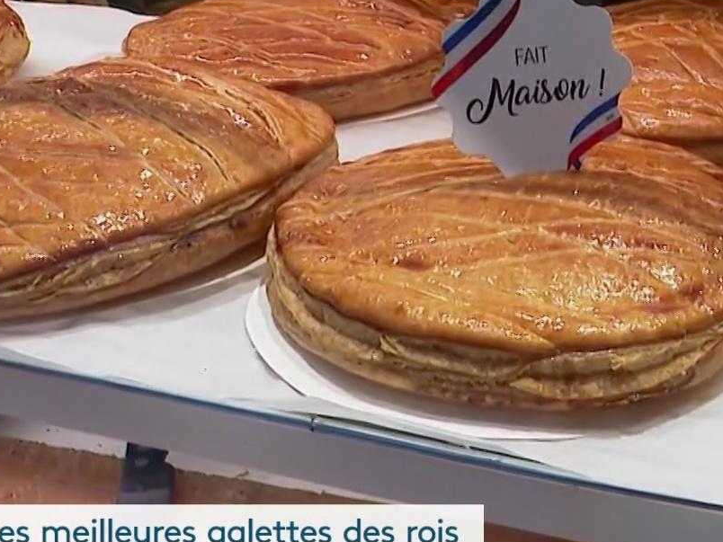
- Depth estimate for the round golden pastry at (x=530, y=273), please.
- around 33.4 inches
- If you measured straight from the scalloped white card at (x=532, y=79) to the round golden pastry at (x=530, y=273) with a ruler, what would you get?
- around 4.7 inches
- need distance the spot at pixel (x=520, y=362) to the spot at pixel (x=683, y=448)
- around 3.4 inches
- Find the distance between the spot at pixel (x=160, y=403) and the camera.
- around 32.6 inches
